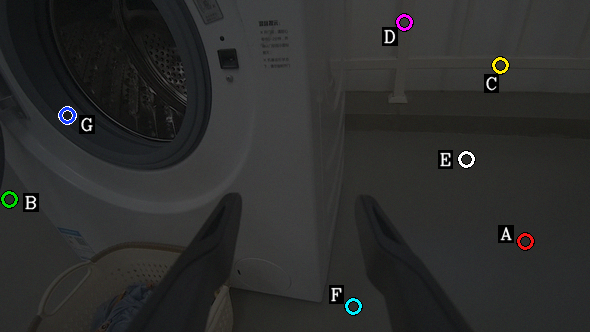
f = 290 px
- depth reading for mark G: 45.1 cm
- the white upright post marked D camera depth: 89.3 cm
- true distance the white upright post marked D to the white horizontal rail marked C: 35.9 cm
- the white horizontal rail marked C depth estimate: 92.7 cm
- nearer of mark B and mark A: mark A
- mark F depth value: 54.0 cm
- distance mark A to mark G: 91.8 cm
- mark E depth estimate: 86.1 cm
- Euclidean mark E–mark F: 59.2 cm
